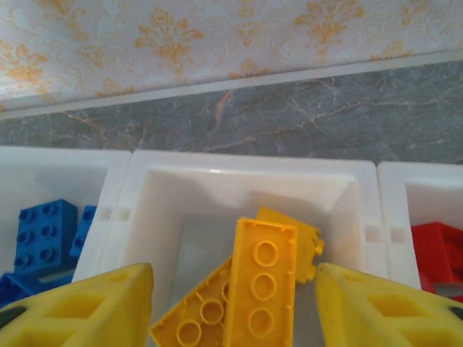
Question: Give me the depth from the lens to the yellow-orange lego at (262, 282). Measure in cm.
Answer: It's roughly 14 cm from the lens.

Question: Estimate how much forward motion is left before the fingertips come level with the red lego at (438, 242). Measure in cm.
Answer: 5 cm in the pointing direction.

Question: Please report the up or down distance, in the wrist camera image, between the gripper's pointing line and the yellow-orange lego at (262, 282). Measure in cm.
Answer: About 4 cm down.

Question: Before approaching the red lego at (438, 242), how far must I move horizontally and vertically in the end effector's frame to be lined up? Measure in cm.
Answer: Go 11 cm right and 3 cm down.

